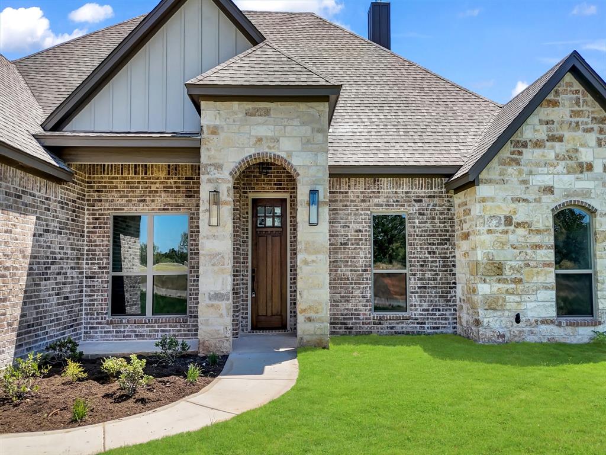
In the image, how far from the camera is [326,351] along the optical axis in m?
7.40

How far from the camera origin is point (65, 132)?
8.48 m

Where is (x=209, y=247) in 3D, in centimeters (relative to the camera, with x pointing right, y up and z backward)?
(-150, -32, -743)

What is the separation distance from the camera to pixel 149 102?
8.80 metres

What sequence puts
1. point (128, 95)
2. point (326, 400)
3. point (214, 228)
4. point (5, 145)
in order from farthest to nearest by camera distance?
point (128, 95) > point (214, 228) > point (5, 145) > point (326, 400)

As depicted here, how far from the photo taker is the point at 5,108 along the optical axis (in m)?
7.69

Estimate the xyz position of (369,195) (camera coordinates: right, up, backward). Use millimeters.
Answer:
(1331, 633, -9305)

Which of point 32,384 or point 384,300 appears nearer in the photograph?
point 32,384

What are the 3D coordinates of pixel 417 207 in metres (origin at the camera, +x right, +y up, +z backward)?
(2.29, 0.41, -9.32)

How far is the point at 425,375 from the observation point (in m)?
6.16

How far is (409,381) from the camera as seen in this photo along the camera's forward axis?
585 centimetres

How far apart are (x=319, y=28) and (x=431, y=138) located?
558cm

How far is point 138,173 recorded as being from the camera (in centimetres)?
898

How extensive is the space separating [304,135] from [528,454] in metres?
5.43

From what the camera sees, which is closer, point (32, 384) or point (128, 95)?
point (32, 384)

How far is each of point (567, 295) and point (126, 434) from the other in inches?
301

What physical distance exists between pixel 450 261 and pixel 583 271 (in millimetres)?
2323

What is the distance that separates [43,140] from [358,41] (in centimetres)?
851

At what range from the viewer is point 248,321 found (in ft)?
31.0

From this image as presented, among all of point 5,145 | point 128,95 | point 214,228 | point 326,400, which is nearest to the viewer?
point 326,400

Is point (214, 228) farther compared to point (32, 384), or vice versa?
point (214, 228)

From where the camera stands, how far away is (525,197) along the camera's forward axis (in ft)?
27.4

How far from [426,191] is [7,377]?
753cm
